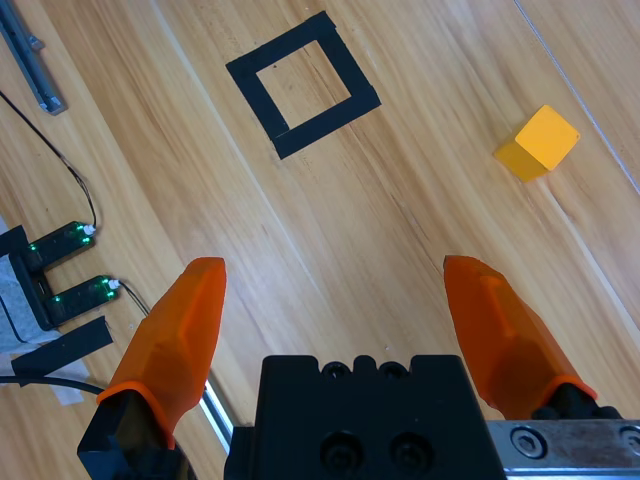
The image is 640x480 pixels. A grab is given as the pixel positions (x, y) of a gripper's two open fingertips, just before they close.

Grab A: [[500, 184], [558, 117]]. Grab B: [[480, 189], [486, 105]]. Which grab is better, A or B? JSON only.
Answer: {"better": "A", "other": "slips"}

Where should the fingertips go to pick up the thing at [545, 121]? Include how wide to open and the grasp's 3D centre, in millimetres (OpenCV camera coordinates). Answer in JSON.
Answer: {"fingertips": [[500, 125], [555, 173]], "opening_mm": 62, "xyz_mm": [178, -84, 332]}

